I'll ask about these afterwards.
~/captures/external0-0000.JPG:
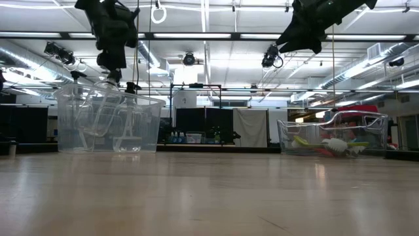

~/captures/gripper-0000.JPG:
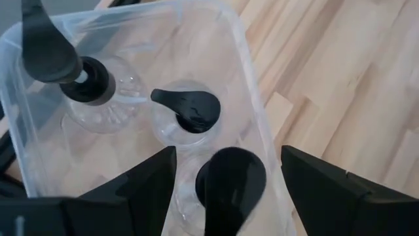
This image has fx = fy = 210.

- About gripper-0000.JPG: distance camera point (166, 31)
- About 32.0 cm from the camera.
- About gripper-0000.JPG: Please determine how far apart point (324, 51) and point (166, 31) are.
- Somewhere around 27.7 cm.
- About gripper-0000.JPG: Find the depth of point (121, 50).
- I'd estimate 30.5 cm.
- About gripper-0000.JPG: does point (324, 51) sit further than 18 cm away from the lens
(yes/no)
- yes
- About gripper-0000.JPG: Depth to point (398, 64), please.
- The camera is 41.2 cm from point (398, 64).
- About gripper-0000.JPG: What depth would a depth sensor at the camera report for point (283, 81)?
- 35.8 cm, roughly.
